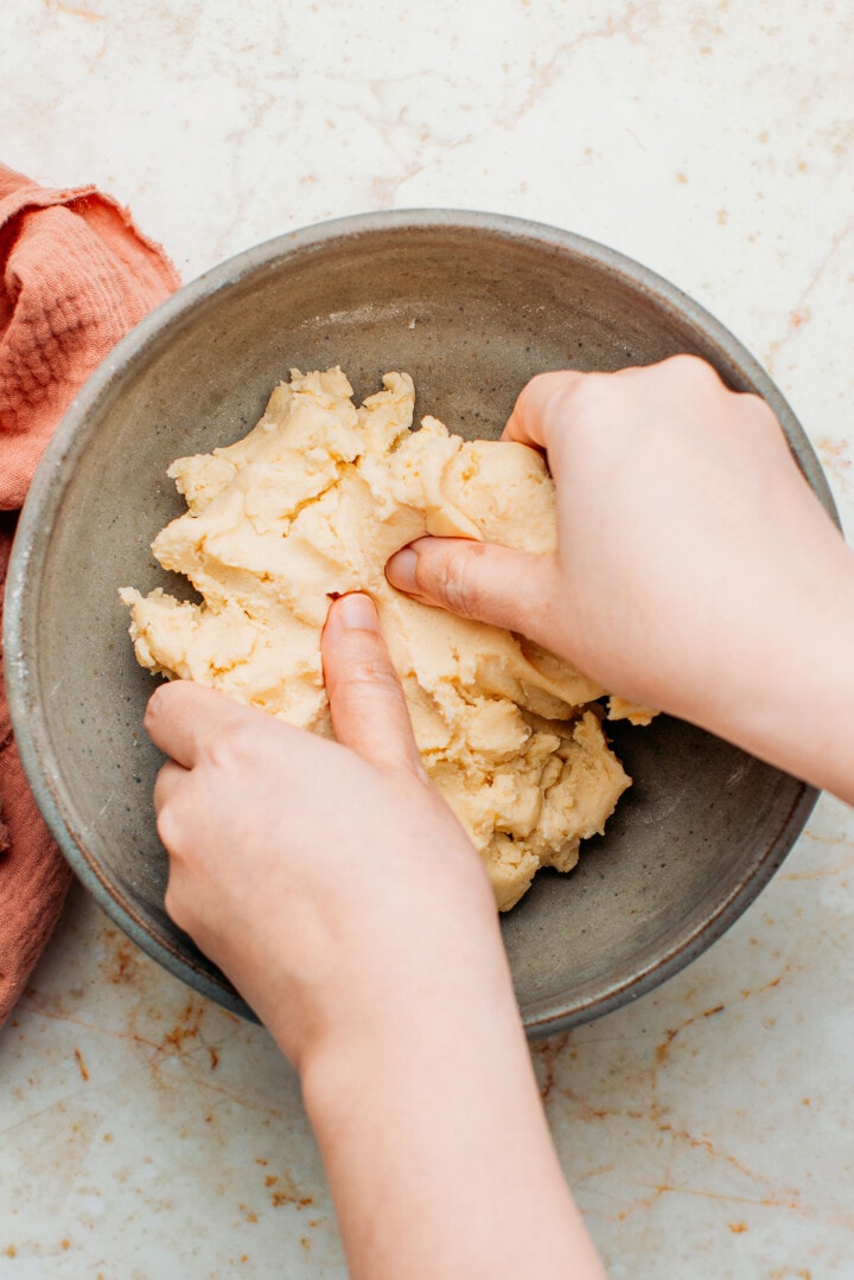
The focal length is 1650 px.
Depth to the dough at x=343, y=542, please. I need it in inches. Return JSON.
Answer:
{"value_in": 20.1}
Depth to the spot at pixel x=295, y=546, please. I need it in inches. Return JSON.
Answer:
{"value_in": 20.2}
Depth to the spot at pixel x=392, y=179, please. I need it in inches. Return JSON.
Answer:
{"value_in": 23.2}
